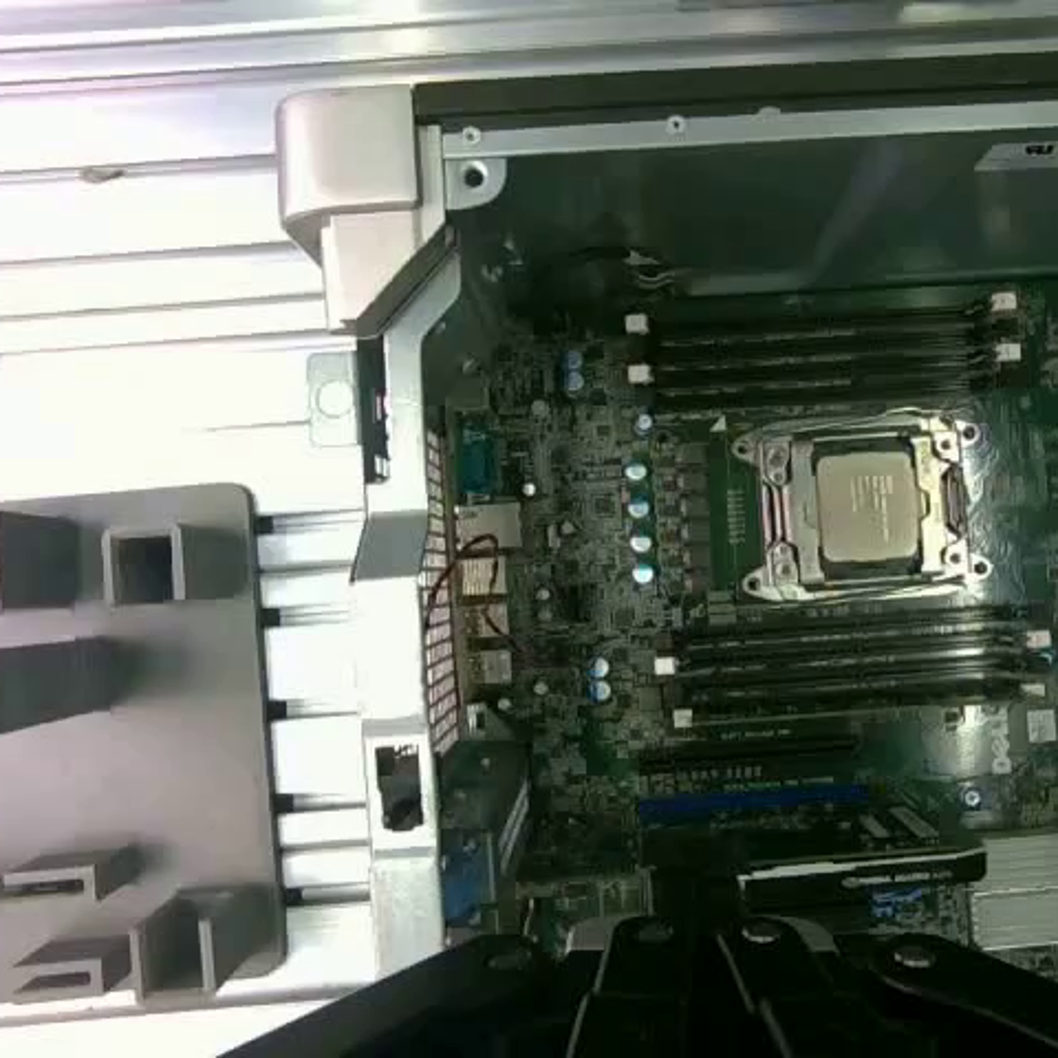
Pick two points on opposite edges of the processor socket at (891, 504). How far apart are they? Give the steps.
True span: about 8.3 cm
Edge pixels: (761, 513), (963, 500)
Span in the image = sqrt((963 - 761)^2 + (513 - 500)^2) = 202 px
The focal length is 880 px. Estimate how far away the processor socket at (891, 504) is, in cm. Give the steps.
Depth = focal length * true span / span in the image = 880 * 8.3 / 202 = 36.2 cm
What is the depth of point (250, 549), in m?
0.369
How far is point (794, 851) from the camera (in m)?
0.293
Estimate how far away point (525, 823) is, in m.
0.320
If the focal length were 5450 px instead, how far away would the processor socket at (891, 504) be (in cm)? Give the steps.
Depth = focal length * true span / span in the image = 5450 * 8.3 / 202 = 223.9 cm
